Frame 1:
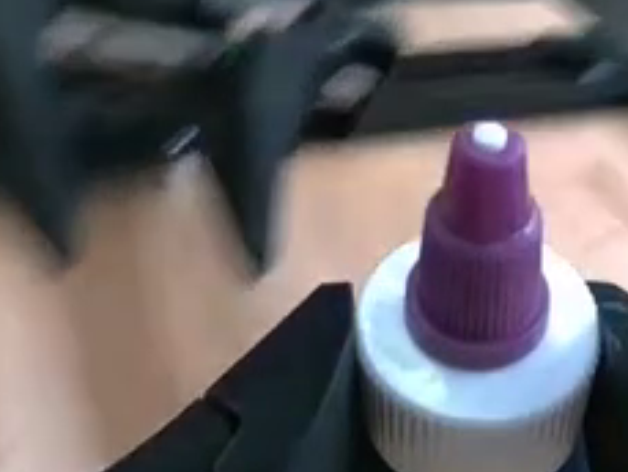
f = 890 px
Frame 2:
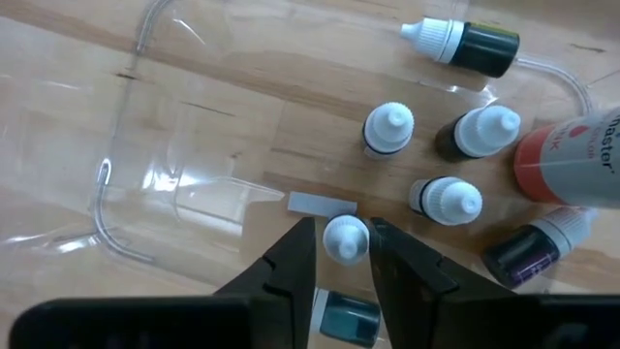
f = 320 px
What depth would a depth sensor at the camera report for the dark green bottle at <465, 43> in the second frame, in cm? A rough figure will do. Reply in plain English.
The camera is separated from the dark green bottle at <465, 43> in the second frame by 13 cm.
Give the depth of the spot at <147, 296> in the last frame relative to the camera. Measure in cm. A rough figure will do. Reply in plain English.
Relative to the camera, the spot at <147, 296> in the last frame sits at a depth of 16 cm.
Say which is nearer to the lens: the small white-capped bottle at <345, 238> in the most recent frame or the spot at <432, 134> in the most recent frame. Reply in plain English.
Looking at the small white-capped bottle at <345, 238> in the most recent frame and the spot at <432, 134> in the most recent frame, what sits nearer the lens is the small white-capped bottle at <345, 238> in the most recent frame.
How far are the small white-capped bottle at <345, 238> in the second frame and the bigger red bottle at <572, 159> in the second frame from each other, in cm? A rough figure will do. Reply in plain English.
Measured in 3D, the distance from the small white-capped bottle at <345, 238> in the second frame to the bigger red bottle at <572, 159> in the second frame is 8 cm.
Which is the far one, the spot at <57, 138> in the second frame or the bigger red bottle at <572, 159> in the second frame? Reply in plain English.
As for the spot at <57, 138> in the second frame and the bigger red bottle at <572, 159> in the second frame, the farther away is the spot at <57, 138> in the second frame.
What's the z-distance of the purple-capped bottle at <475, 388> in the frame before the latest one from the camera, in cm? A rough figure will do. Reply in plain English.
The photo places the purple-capped bottle at <475, 388> in the frame before the latest one at a depth of 9 cm.
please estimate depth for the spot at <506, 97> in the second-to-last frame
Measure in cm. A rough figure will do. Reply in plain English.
The estimated depth of the spot at <506, 97> in the second-to-last frame from the camera is 55 cm.
